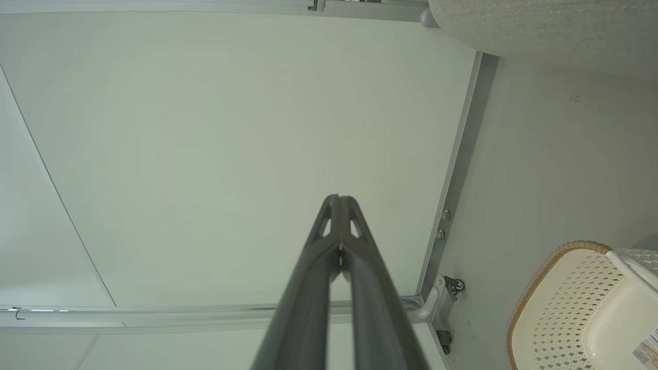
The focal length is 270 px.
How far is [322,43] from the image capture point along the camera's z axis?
605 mm

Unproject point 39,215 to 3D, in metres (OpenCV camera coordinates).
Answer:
(-0.883, 0.093, 0.765)

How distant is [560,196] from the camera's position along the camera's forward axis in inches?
19.32

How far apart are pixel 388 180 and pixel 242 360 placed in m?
0.69

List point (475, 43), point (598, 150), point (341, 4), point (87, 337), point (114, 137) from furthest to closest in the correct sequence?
1. point (87, 337)
2. point (114, 137)
3. point (341, 4)
4. point (598, 150)
5. point (475, 43)

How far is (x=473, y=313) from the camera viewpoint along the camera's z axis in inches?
30.17

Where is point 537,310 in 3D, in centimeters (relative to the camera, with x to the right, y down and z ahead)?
(32.6, 19.7, 40.1)

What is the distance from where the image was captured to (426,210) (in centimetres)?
83.4

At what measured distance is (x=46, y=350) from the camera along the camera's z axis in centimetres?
80.3

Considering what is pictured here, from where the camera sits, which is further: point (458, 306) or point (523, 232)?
point (458, 306)

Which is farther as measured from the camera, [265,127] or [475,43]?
[265,127]

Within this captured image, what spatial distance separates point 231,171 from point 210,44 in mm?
321

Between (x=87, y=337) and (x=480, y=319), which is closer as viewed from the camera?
(x=480, y=319)

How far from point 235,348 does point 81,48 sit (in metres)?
0.90

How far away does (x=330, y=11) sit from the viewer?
57.6 centimetres

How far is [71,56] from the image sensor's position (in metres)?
0.58

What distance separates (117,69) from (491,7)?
0.76m

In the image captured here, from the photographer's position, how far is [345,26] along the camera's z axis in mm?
590

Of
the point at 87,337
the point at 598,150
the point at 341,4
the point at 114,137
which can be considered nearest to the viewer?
the point at 598,150

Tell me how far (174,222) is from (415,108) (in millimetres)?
778

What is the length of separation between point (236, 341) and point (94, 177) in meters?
0.64

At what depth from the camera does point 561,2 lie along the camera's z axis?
159 mm

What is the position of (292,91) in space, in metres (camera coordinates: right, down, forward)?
(-0.090, -0.232, 0.653)
